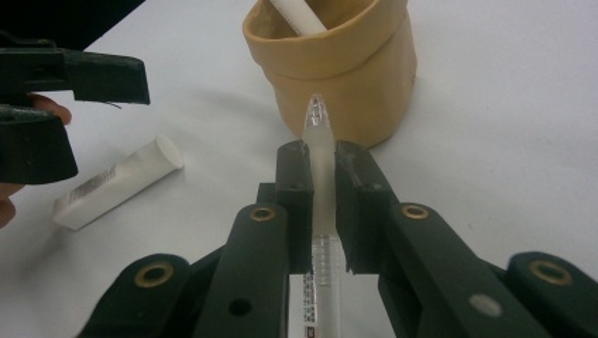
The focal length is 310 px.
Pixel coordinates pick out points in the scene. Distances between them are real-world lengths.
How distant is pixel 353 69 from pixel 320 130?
4.1 cm

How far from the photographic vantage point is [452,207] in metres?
0.14

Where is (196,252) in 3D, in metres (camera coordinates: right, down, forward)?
(-0.057, 0.047, 0.171)

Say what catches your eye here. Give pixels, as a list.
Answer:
- clear pen (319,141)

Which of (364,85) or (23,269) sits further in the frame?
(23,269)

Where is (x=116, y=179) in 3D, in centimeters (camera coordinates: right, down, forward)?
(-11.8, 0.7, 19.8)

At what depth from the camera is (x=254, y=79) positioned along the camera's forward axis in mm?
246

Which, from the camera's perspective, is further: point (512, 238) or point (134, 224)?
point (134, 224)

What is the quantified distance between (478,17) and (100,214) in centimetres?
28.7

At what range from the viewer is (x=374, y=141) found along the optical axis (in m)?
0.16

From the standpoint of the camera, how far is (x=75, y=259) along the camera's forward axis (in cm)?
19.6

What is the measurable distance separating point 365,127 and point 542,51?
0.11 meters

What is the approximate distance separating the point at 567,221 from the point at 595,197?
0.61 inches

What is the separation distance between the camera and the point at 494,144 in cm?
14.9

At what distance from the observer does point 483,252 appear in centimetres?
12.5

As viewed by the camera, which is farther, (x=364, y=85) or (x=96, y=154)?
(x=96, y=154)

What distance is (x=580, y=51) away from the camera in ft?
0.53

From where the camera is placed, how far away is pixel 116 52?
377mm
